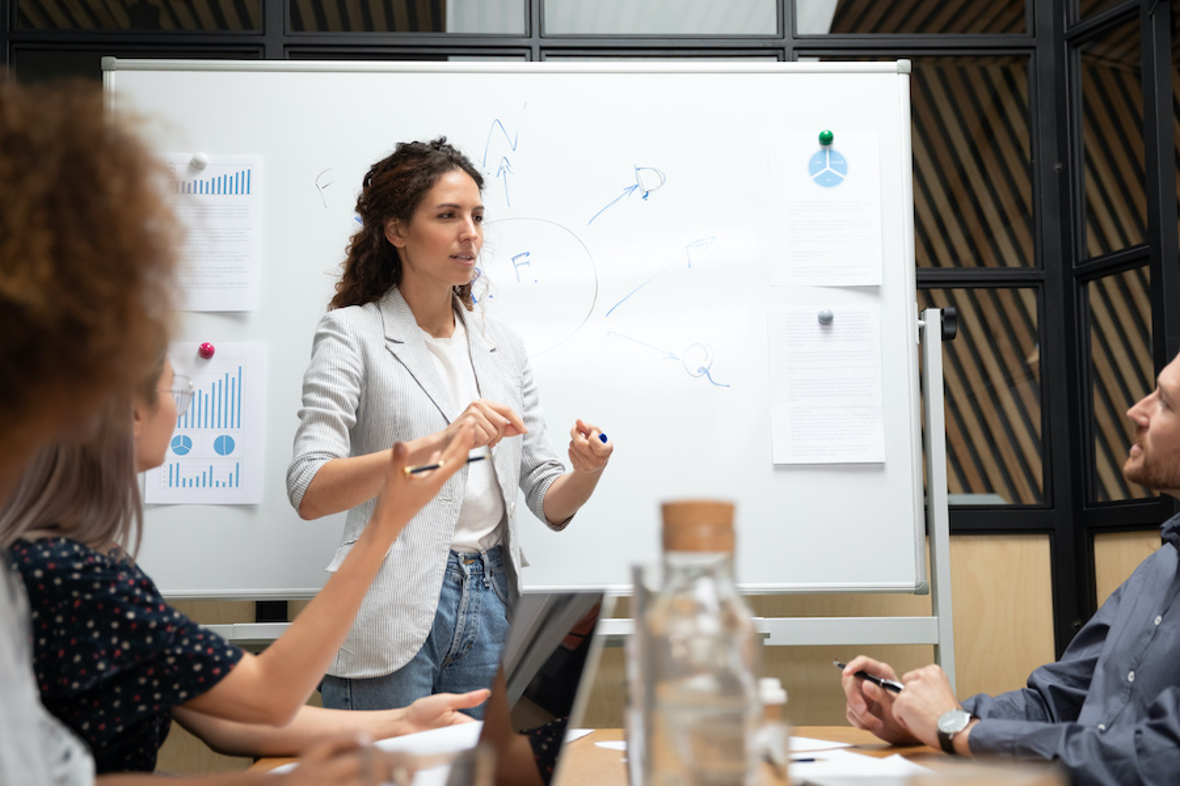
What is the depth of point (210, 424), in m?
2.477
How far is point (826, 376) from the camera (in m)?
2.531
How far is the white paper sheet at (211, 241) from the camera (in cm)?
254.5
